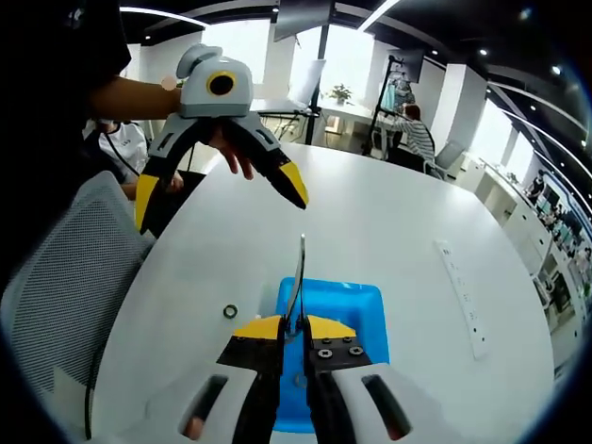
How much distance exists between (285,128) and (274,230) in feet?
10.727

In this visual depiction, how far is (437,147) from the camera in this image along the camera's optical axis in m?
3.053

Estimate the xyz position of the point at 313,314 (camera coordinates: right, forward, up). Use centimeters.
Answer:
(2.3, 23.8, -11.9)

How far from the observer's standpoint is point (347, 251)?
1.100 feet

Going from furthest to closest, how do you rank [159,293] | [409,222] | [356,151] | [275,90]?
1. [275,90]
2. [356,151]
3. [409,222]
4. [159,293]

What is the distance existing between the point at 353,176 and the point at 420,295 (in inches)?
15.49

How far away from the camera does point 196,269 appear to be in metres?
0.266

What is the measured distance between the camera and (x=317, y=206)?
1.385ft

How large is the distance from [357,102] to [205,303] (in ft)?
13.529

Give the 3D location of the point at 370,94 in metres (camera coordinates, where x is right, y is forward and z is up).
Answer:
(1.451, 3.112, 2.492)

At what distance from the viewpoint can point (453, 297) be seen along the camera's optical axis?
0.271m

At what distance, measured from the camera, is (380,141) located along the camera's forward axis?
208.3 centimetres

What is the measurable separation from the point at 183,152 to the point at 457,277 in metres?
0.511

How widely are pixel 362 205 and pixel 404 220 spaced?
0.375ft

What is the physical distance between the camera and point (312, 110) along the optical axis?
2.619 ft

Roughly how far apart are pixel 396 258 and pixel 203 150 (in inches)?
107.52

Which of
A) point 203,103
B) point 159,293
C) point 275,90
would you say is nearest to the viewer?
point 203,103

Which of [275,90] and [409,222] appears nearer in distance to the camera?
[409,222]

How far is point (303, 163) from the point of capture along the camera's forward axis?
1.923ft

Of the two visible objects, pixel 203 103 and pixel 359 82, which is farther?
pixel 359 82

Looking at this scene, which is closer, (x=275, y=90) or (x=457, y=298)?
(x=457, y=298)

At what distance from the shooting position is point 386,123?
180.2cm

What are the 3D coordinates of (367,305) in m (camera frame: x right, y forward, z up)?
(0.091, 0.227, -0.107)
